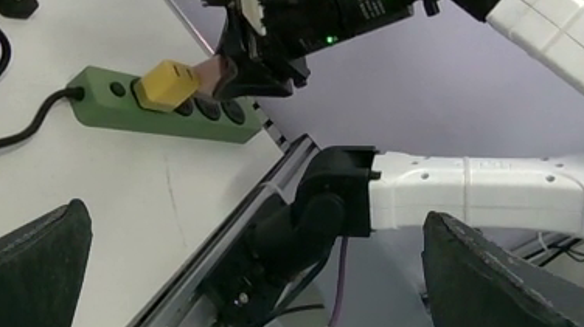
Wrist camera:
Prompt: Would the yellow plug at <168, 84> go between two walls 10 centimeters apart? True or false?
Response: true

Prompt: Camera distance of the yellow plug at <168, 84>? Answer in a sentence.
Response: The scene depth at the yellow plug at <168, 84> is 53.9 centimeters.

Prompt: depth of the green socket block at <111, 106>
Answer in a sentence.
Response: The estimated depth of the green socket block at <111, 106> from the camera is 52.5 centimeters.

